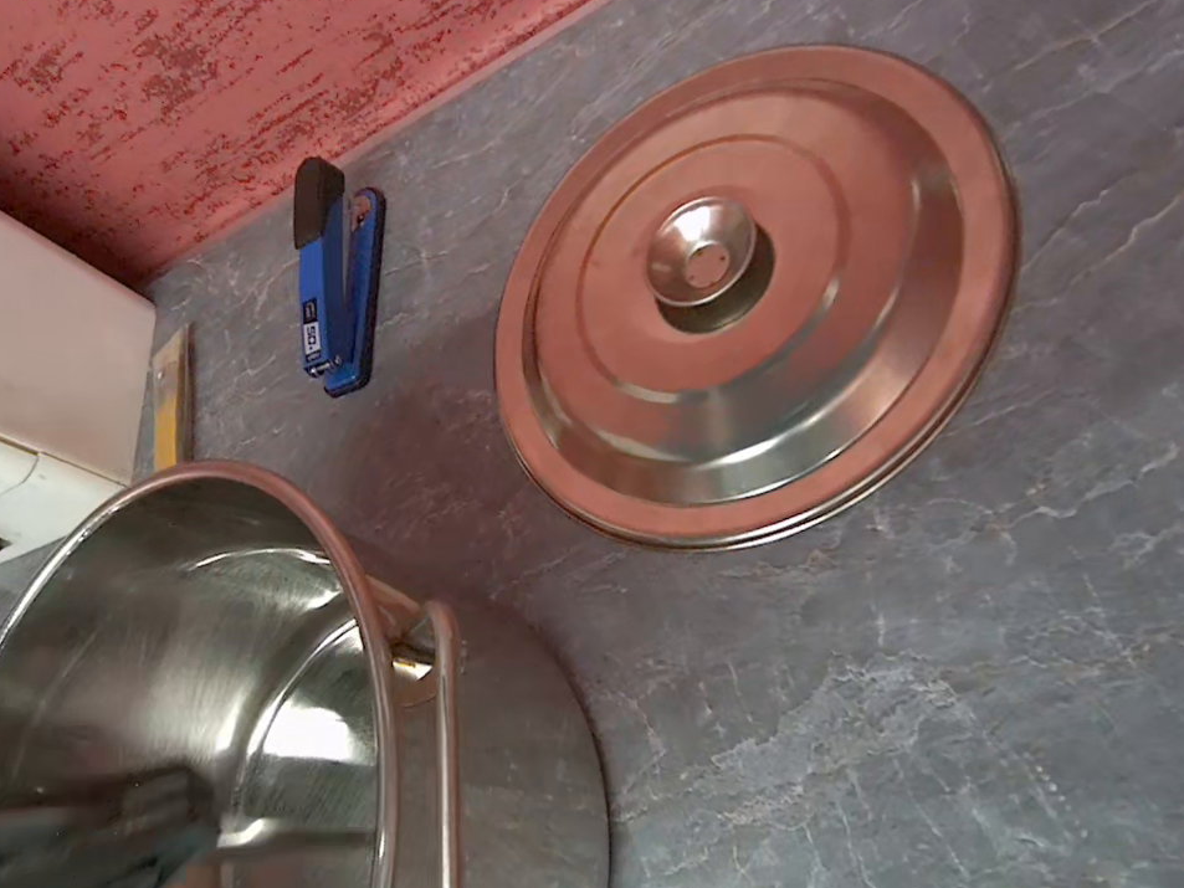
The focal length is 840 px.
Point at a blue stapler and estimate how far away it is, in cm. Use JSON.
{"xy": [334, 221], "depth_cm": 56.9}
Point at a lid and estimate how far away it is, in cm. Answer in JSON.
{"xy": [757, 293], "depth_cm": 39.8}
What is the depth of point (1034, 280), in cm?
34.8
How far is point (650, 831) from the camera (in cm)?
36.4
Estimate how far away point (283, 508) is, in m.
0.316
